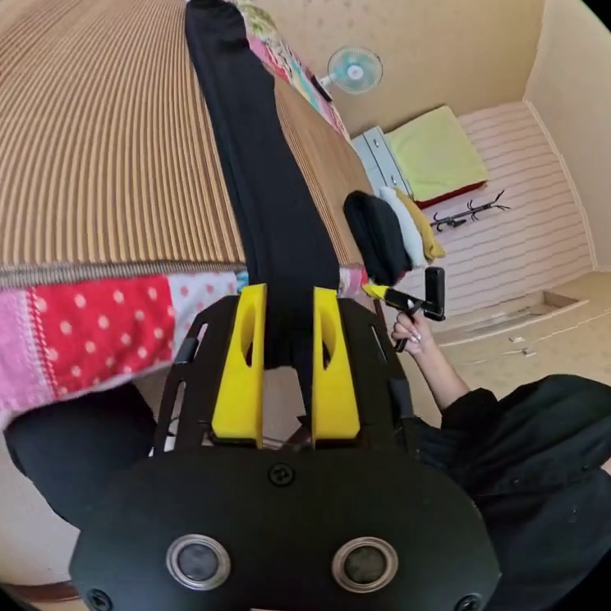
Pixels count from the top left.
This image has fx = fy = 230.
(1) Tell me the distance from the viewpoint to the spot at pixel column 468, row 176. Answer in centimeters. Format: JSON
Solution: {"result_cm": 178.9}
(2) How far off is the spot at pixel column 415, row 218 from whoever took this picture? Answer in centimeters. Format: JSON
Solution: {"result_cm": 84.9}
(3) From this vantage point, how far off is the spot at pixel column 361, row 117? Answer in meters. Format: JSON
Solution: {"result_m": 1.842}
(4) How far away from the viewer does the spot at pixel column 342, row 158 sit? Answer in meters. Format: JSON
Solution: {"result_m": 0.944}
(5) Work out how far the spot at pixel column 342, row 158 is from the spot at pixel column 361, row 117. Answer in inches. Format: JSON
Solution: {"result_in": 61.5}
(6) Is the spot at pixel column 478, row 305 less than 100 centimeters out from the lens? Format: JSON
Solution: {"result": false}
